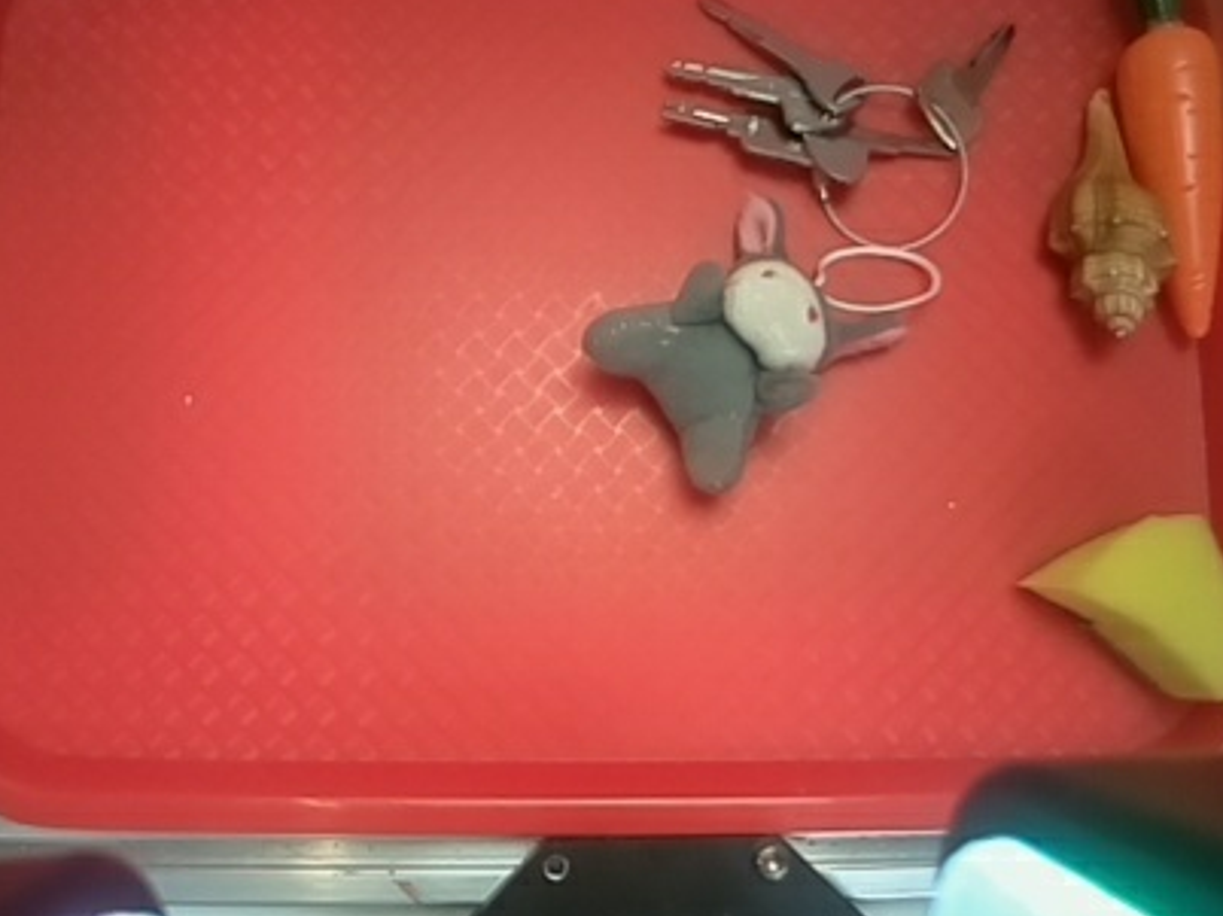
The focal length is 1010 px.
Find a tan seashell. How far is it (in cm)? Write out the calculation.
Position in the image: (1111, 217)
Edges: (1048, 242), (1150, 196)
Size in the image = √((1150 − 1048)² + (242 − 196)²) = 112 px
Physical size ≈ 3.1 cm
Distance from the camera = focal length × physical size / size in the image = 1010 × 3.1 / 112 = 28.0 cm
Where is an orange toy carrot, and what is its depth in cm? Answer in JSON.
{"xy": [1172, 114], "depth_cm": 28.9}
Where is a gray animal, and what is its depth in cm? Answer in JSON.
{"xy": [722, 357], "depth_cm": 27.1}
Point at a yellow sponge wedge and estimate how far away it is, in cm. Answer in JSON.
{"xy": [1160, 597], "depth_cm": 26.7}
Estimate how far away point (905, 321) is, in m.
0.30
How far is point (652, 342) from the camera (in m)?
0.27
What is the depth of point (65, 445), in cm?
30.1
